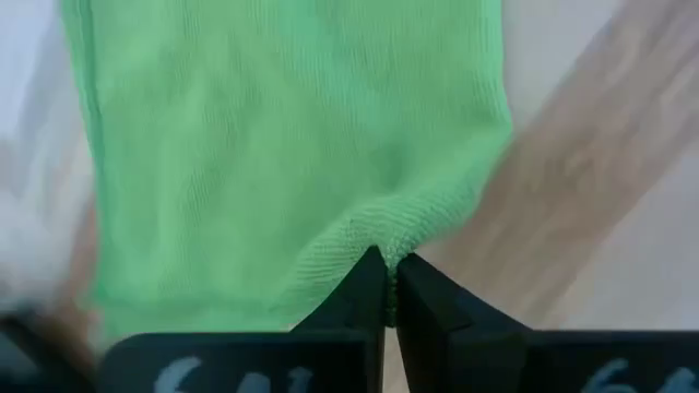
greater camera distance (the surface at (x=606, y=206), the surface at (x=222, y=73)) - the surface at (x=222, y=73)
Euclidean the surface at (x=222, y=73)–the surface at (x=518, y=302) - 6.3 inches
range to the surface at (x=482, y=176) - 5.3 inches
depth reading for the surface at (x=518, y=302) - 5.6 inches
